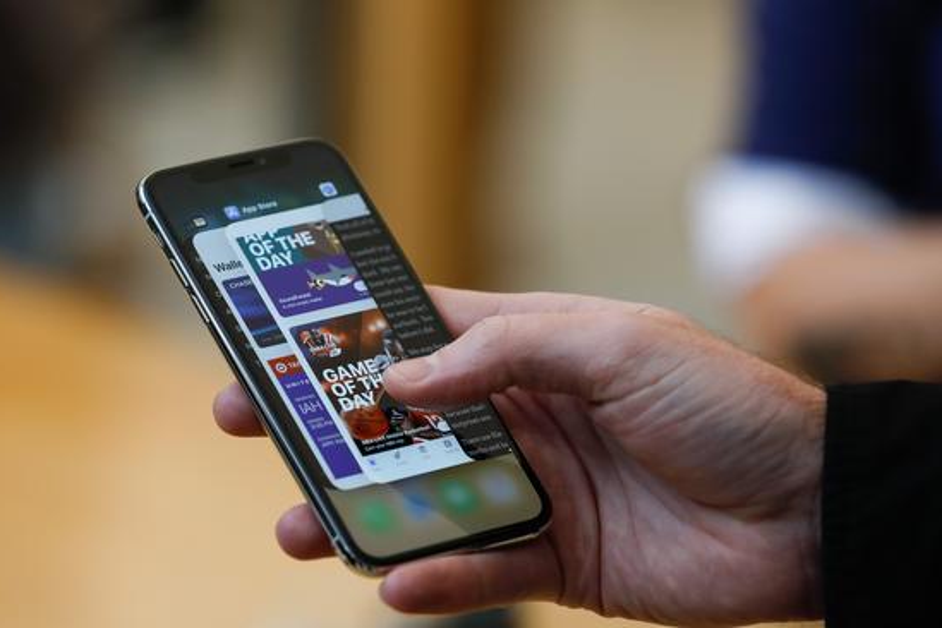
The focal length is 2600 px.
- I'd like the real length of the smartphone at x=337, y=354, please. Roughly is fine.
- Looks like 14 centimetres.
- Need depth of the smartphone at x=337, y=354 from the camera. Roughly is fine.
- Close to 80 centimetres.
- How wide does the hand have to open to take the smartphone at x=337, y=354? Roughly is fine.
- Just about 6 centimetres.
